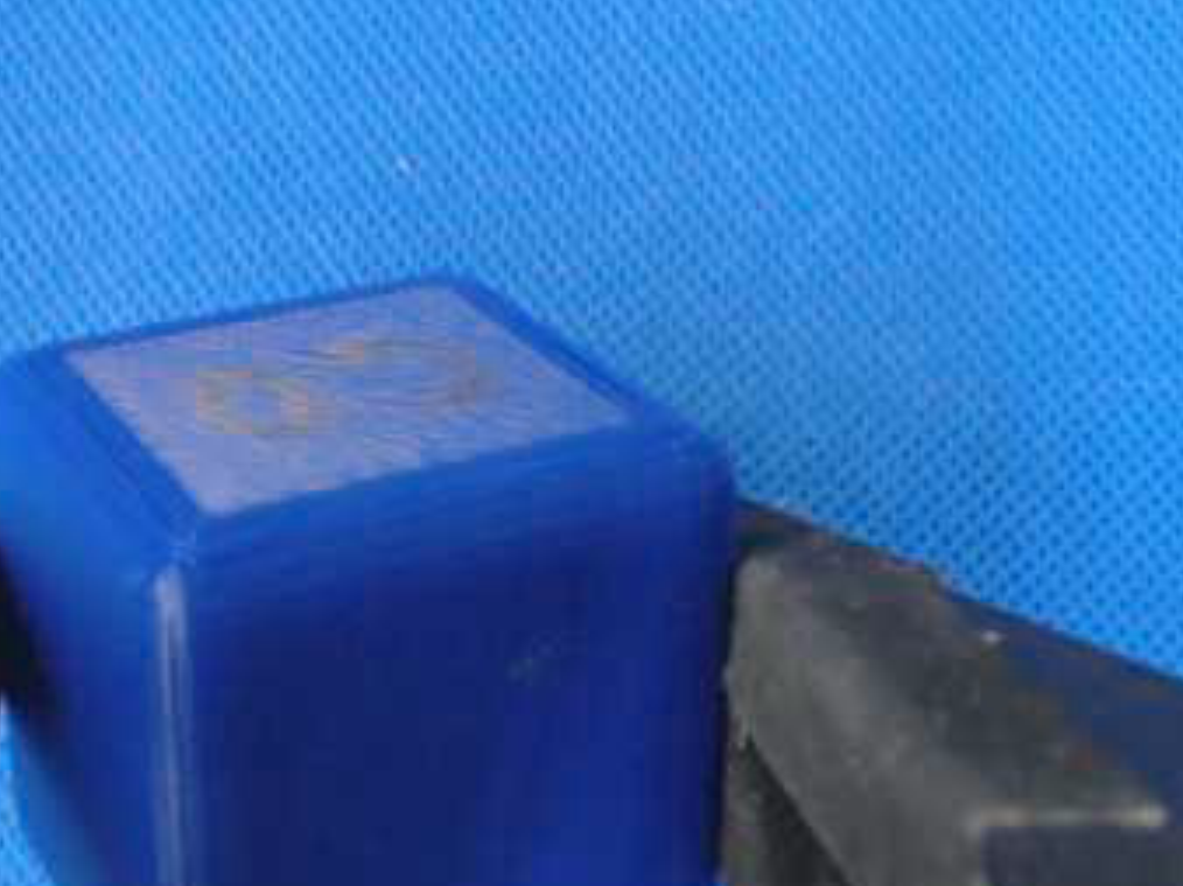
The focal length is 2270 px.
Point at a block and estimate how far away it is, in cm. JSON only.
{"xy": [369, 572], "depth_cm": 12.2}
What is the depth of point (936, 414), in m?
0.20
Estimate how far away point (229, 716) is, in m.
0.12
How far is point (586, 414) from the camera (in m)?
0.13
